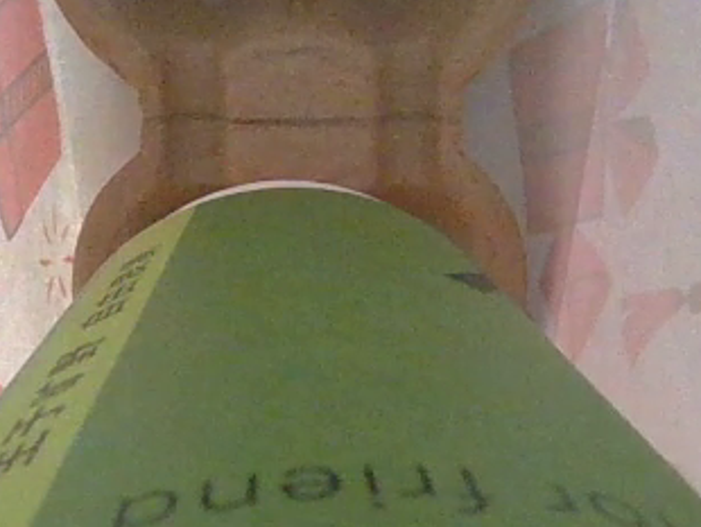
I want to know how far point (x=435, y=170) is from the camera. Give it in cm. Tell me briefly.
Approximately 18.7 cm.
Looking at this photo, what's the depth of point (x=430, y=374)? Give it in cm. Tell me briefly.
It's about 6.8 cm away.
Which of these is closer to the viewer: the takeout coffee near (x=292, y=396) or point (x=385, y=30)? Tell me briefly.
That's the takeout coffee near (x=292, y=396).
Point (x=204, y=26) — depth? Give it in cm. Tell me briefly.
Roughly 17.8 cm.
